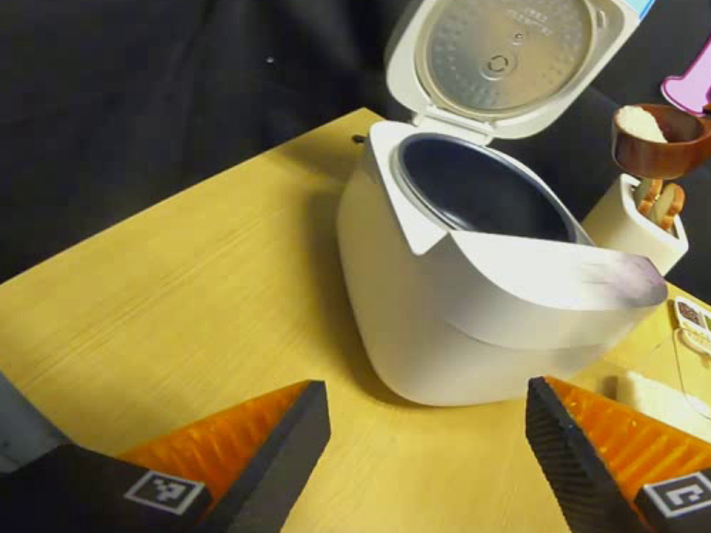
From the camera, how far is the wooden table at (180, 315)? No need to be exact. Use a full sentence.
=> The wooden table at (180, 315) appears at a camera distance of 37 cm.
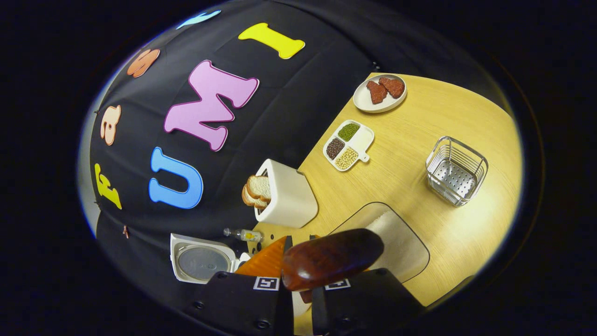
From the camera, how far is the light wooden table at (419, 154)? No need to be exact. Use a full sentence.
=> The light wooden table at (419, 154) appears at a camera distance of 24 cm.
